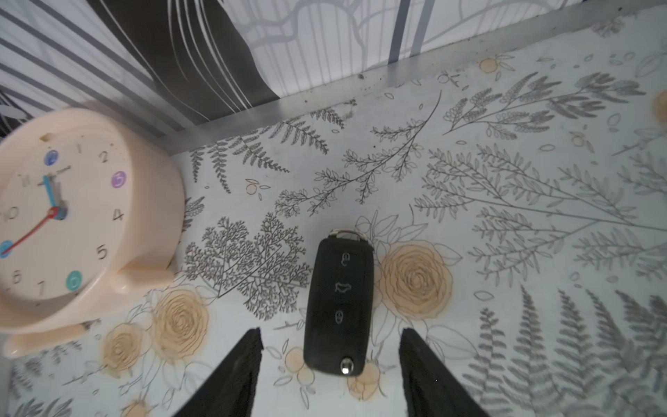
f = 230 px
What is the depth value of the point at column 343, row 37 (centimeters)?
It's about 16.1 cm away.

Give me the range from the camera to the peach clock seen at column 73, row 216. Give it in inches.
It's about 5.6 in away.

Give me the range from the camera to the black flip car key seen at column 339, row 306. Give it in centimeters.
Roughly 12.0 cm.

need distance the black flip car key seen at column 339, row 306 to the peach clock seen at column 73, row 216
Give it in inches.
About 6.6 in, straight-line.

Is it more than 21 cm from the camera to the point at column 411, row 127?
no

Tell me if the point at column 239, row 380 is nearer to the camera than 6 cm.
no

